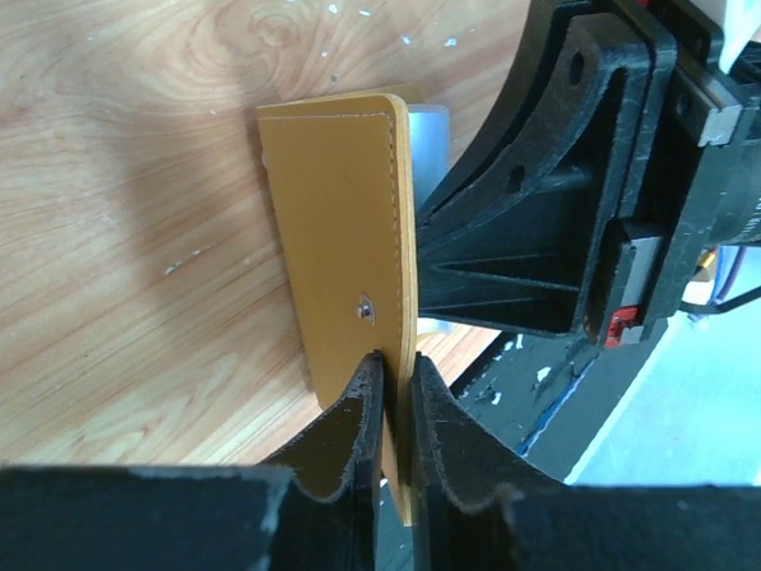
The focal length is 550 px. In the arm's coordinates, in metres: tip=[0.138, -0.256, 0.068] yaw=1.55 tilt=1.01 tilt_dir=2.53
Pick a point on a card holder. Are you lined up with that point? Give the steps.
Card holder: at (338, 232)
Spot straight below the gripper: (317, 343)
Offset right in the image ≈ -0.015 m, after correcting for the viewing angle (in raw pixels, the point is right of the landing spot)
Offset up in the image ≈ 0.036 m
Image right, in the arm's axes = (cos(yaw), sin(yaw)) = (cos(1.55), sin(1.55)) = (0.021, 1.000)
Image up, in the arm's axes = (-sin(yaw), cos(yaw)) = (-1.000, 0.021)
Move = offset right × image right + offset up × image up = -0.015 × (0.021, 1.000) + 0.036 × (-1.000, 0.021) = (-0.036, -0.014) m
New position = tip + move = (0.138, -0.256) + (-0.036, -0.014) = (0.102, -0.270) m
Length of the move = √((-0.036)² + (-0.014)²) = 0.039 m
Lined up (within 0.02 m)? 0.039 ≥ 0.02, so no
